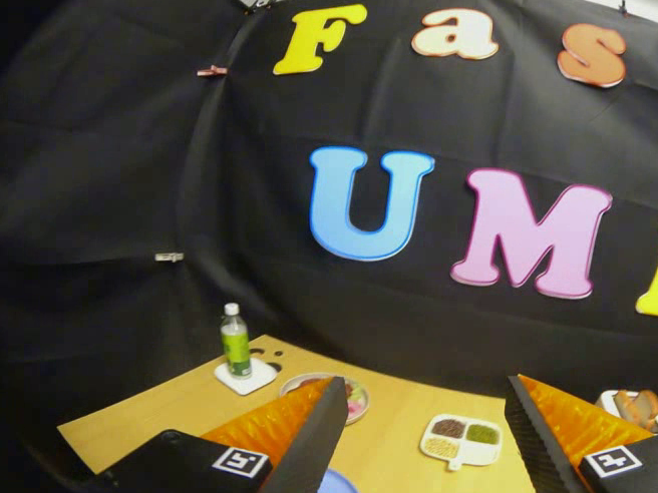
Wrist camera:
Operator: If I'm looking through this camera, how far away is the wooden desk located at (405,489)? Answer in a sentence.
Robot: From the viewpoint of this photo, the wooden desk located at (405,489) is 0.396 m away.
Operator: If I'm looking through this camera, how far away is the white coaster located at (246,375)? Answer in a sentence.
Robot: From the viewpoint of this photo, the white coaster located at (246,375) is 0.739 m away.
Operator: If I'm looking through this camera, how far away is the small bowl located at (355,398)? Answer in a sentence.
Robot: From the viewpoint of this photo, the small bowl located at (355,398) is 0.686 m away.
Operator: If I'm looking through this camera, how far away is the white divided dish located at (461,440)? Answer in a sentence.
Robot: From the viewpoint of this photo, the white divided dish located at (461,440) is 0.503 m away.
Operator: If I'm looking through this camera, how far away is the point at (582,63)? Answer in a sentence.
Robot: From the viewpoint of this photo, the point at (582,63) is 0.481 m away.
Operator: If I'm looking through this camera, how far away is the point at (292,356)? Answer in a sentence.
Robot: From the viewpoint of this photo, the point at (292,356) is 0.907 m away.
